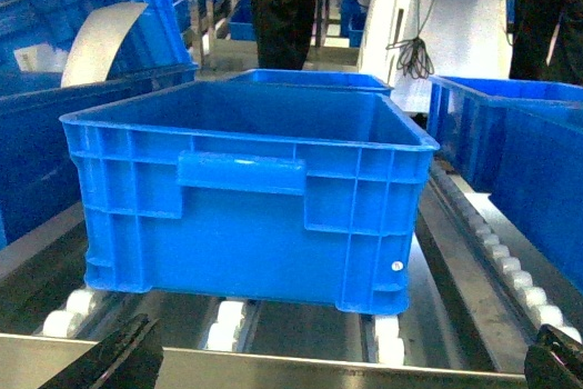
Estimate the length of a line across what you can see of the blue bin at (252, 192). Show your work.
Actual size ~ 29.6 cm
Edge pixels: (80, 177), (417, 207)
Size in pixels = sqrt((417 - 80)**2 + (207 - 177)**2) = 338 px
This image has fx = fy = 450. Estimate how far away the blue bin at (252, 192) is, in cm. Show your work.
Depth = focal length * actual size / size in pixels = 450 * 29.6 / 338 = 39.4 cm
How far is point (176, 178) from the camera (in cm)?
37.8
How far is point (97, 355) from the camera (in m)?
0.09
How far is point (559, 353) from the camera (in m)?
0.09
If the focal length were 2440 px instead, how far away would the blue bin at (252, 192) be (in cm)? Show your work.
Depth = focal length * actual size / size in pixels = 2440 * 29.6 / 338 = 213.7 cm
